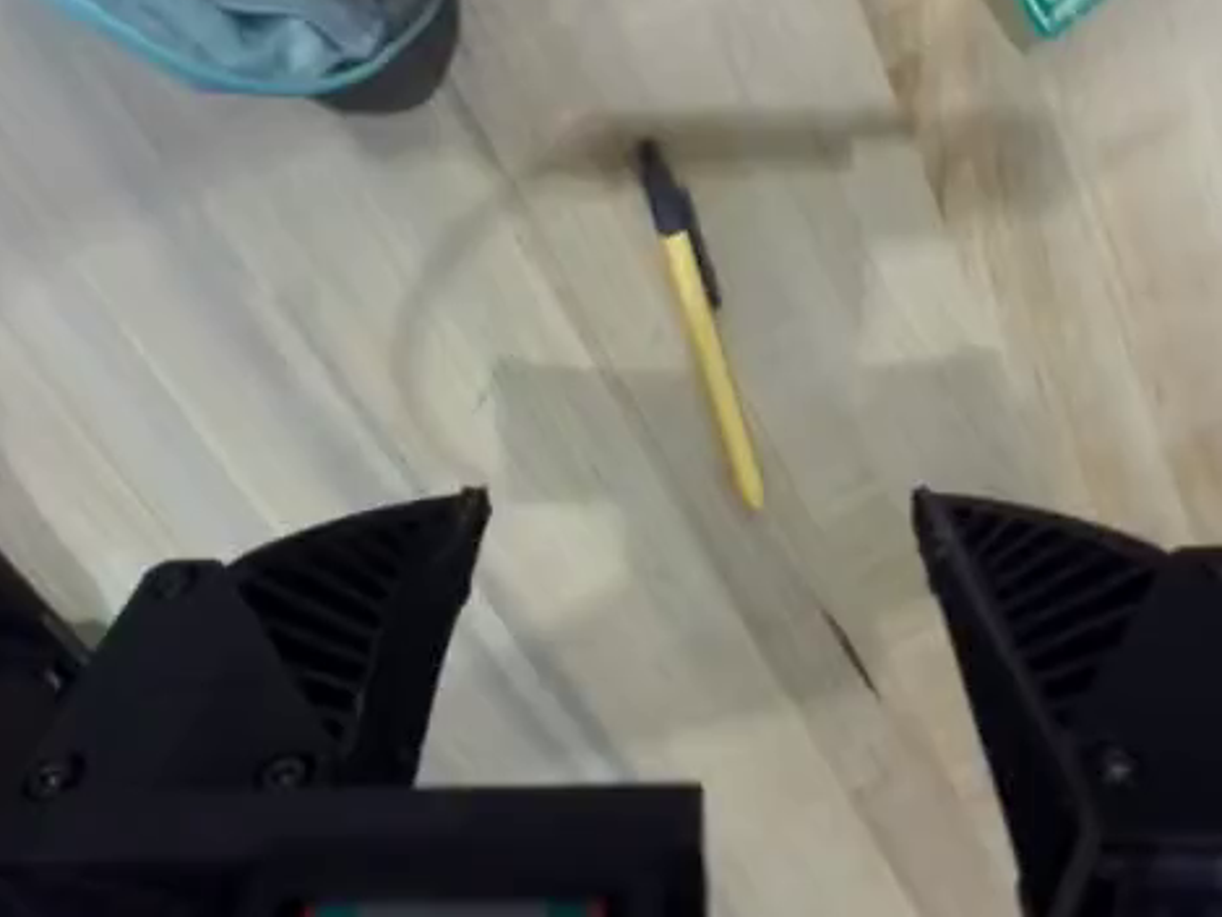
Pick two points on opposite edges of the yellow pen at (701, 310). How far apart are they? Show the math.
Real size ≈ 14.4 cm
Edges: (653, 142), (759, 510)
Size in the image = sqrt((759 - 653)^2 + (510 - 142)^2) = 383 px
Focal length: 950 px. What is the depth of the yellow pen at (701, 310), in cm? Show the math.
Distance = focal length * real size / size in the image = 950 * 14.4 / 383 = 35.7 cm
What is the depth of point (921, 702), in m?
0.421
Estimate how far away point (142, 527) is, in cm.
37.2
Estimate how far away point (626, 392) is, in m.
0.363
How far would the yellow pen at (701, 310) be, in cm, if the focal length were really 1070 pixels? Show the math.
Distance = focal length * real size / size in the image = 1070 * 14.4 / 383 = 40.2 cm
